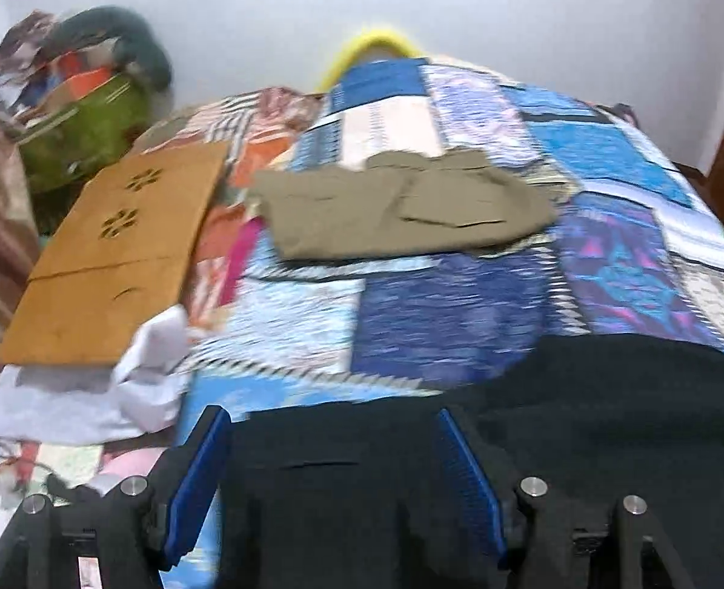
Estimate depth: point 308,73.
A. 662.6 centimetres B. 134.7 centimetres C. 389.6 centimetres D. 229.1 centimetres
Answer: B
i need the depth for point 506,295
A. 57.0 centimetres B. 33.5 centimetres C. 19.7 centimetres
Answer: B
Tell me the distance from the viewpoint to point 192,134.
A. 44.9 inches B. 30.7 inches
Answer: B
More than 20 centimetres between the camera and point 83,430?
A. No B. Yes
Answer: B
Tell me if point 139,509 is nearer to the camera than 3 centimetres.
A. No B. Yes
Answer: A
